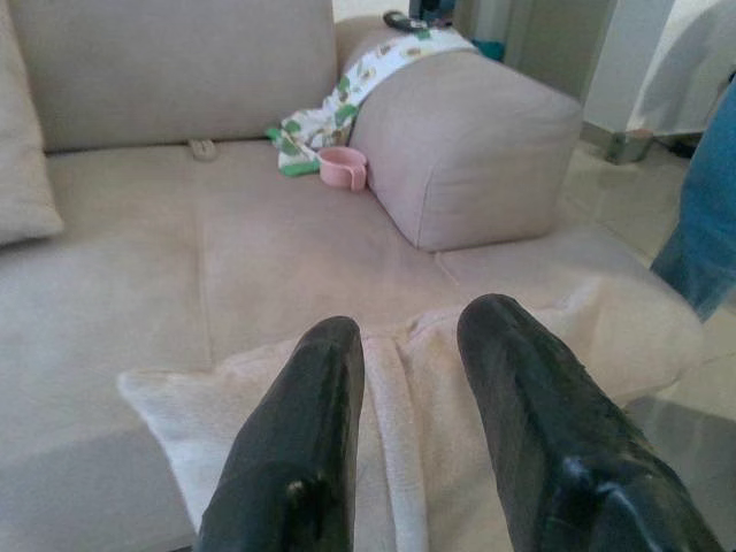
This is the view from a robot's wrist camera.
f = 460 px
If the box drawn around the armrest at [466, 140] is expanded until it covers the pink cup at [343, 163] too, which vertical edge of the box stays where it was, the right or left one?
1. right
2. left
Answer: 1. right
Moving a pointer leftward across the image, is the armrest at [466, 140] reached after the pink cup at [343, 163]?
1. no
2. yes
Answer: 1. no
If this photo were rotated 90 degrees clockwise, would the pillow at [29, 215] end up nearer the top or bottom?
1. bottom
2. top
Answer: 2. top
